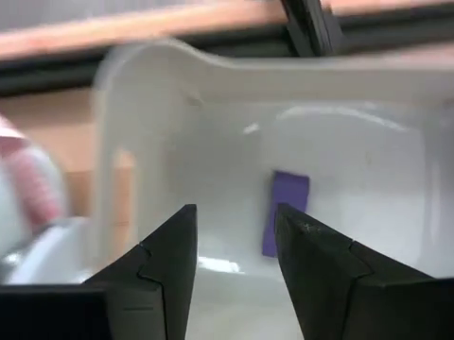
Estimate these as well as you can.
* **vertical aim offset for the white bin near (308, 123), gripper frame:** up: 1.7cm
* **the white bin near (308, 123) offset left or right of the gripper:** right: 4.5cm
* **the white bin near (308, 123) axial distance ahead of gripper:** 8.0cm
